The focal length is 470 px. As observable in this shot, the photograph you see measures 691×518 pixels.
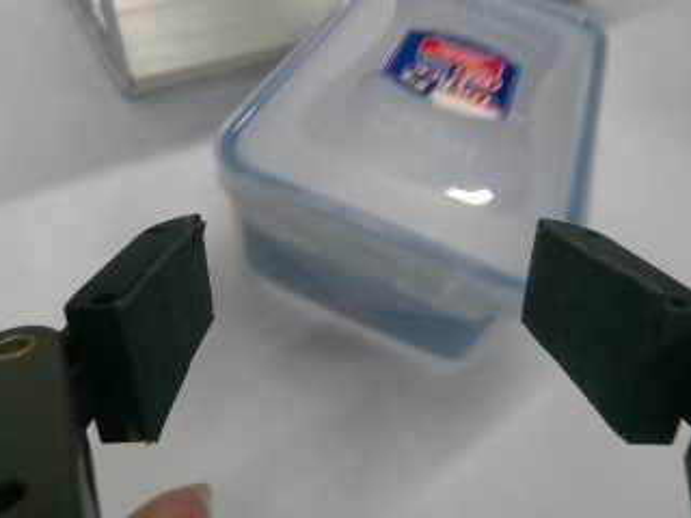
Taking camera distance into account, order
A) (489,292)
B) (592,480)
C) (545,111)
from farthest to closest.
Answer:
(545,111) > (592,480) > (489,292)

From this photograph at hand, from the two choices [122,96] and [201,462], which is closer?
[201,462]

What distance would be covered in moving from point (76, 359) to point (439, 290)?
0.373 ft

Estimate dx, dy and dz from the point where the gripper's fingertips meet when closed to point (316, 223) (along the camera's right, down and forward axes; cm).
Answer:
(-1.3, -0.7, 5.0)

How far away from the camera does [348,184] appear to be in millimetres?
162

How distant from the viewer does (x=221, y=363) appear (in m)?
0.178

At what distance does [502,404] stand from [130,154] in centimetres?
20.8

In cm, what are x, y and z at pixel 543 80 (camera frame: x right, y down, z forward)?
(9.0, -8.1, 21.5)

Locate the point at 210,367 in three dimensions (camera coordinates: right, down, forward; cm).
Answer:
(-5.1, 4.1, 17.6)

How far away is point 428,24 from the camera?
22.3cm

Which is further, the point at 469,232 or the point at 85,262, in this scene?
the point at 85,262

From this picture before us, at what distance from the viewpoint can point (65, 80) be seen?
0.842 feet

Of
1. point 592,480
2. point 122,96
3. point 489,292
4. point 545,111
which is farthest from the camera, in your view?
point 122,96

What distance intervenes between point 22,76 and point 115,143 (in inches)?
3.01

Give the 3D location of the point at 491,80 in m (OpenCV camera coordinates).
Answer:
(0.064, -0.078, 0.207)

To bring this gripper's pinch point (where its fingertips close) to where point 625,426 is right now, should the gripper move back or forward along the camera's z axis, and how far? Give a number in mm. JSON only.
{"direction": "back", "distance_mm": 26}

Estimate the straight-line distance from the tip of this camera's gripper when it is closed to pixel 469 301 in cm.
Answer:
6.6

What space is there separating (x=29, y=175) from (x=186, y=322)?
177 mm

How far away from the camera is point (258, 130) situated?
16.8 centimetres

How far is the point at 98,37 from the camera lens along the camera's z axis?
269mm

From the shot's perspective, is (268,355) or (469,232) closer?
(469,232)

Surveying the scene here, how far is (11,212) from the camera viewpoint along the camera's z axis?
20.1 cm

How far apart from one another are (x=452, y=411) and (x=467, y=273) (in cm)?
6.3

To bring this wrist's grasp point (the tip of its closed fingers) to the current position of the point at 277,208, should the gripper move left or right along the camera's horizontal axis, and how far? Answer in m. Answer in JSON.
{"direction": "left", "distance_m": 0.026}

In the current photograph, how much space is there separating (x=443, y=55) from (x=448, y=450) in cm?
16.7

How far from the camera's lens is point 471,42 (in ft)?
0.728

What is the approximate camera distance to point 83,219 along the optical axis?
0.206 meters
